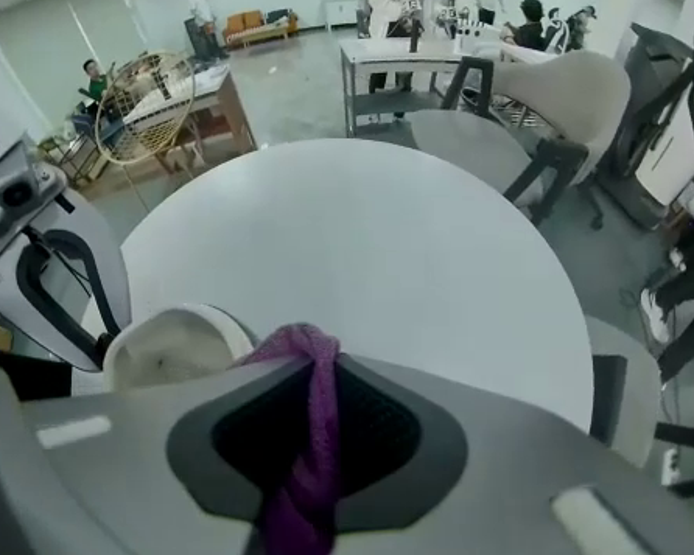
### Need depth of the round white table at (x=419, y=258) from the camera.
Approximately 18.9 centimeters.

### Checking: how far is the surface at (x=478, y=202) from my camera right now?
Approximately 20.8 centimeters.

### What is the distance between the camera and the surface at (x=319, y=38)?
I'd say 277.7 centimeters.

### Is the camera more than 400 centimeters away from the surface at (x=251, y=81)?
no

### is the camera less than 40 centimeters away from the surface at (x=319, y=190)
yes

